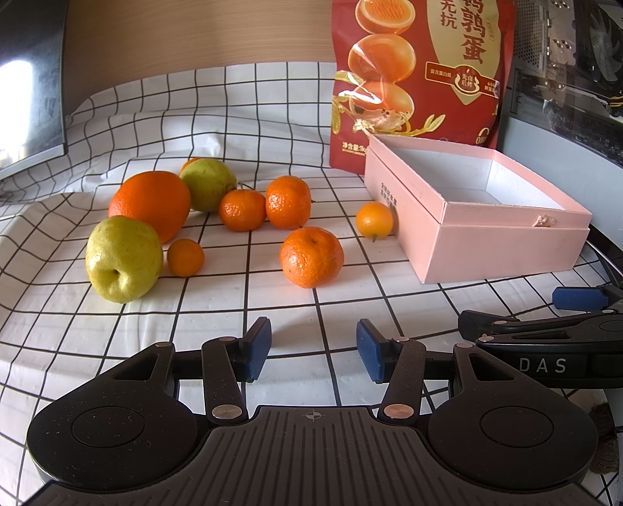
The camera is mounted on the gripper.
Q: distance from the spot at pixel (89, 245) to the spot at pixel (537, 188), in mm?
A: 441 mm
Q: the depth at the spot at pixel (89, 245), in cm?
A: 15.3 cm
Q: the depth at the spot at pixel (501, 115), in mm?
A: 357 mm
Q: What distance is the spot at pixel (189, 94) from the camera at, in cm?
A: 37.3 cm
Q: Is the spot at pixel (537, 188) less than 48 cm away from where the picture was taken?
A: Yes
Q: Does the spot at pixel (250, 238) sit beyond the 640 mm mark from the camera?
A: No
